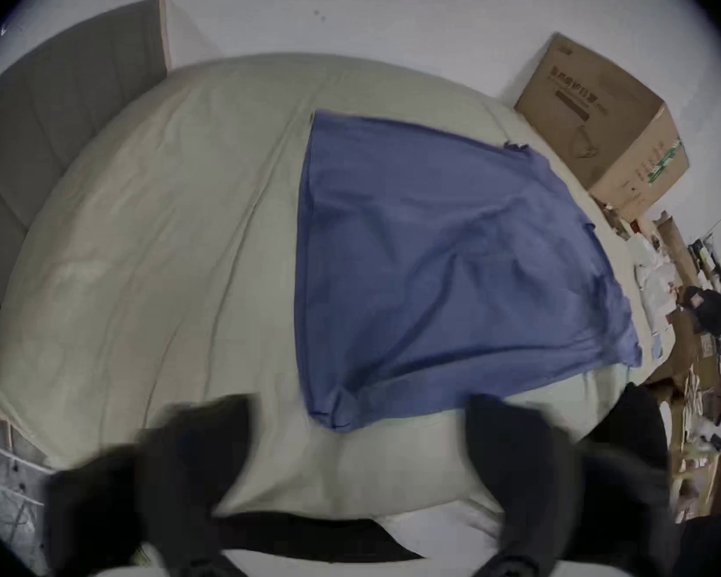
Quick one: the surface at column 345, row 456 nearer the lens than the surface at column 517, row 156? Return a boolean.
True
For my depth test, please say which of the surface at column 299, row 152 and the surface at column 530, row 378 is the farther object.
The surface at column 299, row 152, I'd say.
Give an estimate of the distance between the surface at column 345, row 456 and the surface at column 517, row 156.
Around 636 mm.
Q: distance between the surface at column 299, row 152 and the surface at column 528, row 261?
Somewhere around 362 mm.
